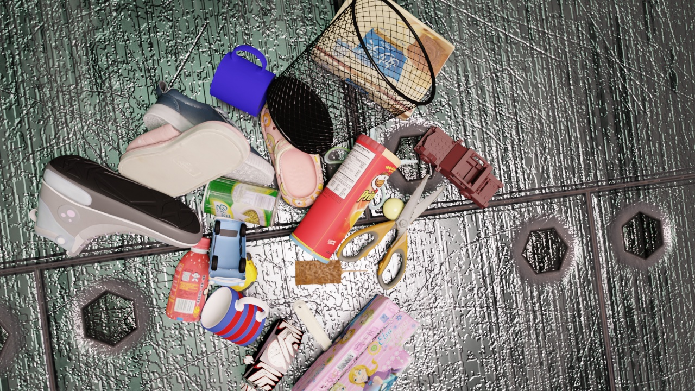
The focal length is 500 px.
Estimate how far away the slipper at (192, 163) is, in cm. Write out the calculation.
Edge pixels: (130, 179), (236, 128)
Physical size parallel to the image plane: about 18.2 cm
Apparent size = sqrt((236 - 130)^2 + (179 - 128)^2) = 118 px
Distance = focal length * physical size / apparent size = 500 * 18.2 / 118 = 77.1 cm
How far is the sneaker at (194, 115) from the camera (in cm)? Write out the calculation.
Edge pixels: (150, 106), (275, 181)
Physical size parallel to the image plane: about 24.3 cm
Apparent size = sqrt((275 - 150)^2 + (181 - 106)^2) = 146 px
Distance = focal length * physical size / apparent size = 500 * 24.3 / 146 = 83.2 cm
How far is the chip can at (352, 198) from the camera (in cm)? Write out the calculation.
Edge pixels: (382, 145), (305, 251)
Physical size parallel to the image plane: about 22.2 cm
Apparent size = sqrt((382 - 305)^2 + (251 - 145)^2) = 131 px
Distance = focal length * physical size / apparent size = 500 * 22.2 / 131 = 84.7 cm
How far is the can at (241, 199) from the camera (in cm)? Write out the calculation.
Edge pixels: (204, 192), (277, 208)
Physical size parallel to the image plane: about 12.6 cm
Apparent size = sqrt((277 - 204)^2 + (208 - 192)^2) = 75 px
Distance = focal length * physical size / apparent size = 500 * 12.6 / 75 = 84.0 cm
